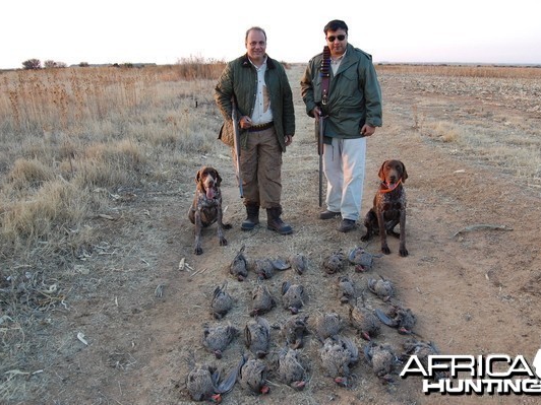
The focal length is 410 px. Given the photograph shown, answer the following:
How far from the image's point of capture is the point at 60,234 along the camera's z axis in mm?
5209

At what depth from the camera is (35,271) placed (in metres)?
4.54

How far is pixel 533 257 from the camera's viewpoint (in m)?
4.73

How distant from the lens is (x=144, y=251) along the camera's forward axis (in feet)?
17.6

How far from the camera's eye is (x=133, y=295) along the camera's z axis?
449 centimetres

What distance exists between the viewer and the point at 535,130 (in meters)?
11.6

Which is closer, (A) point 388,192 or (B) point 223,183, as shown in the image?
(A) point 388,192

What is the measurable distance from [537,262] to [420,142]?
609 cm

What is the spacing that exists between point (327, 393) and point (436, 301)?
1.68 meters

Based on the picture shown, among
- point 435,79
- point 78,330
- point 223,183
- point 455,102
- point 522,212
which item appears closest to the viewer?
point 78,330

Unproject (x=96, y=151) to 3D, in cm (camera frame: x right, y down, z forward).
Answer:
(-335, -98, 805)

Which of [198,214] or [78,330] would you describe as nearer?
[78,330]

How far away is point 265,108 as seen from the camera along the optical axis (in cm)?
538

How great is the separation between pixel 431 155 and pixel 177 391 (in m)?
7.64

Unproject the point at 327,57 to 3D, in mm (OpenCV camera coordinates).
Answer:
(738, -1864, 5269)

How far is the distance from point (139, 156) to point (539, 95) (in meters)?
21.3

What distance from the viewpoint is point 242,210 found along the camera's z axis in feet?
22.1

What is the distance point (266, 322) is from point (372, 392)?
1.13 m

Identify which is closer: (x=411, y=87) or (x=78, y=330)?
(x=78, y=330)

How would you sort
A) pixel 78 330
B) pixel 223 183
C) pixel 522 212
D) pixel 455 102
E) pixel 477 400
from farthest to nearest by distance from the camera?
pixel 455 102
pixel 223 183
pixel 522 212
pixel 78 330
pixel 477 400

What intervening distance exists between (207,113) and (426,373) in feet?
42.0

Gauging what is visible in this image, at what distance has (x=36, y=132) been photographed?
9801 millimetres

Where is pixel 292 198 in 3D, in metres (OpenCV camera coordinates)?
(0.38, -0.07, 7.19)
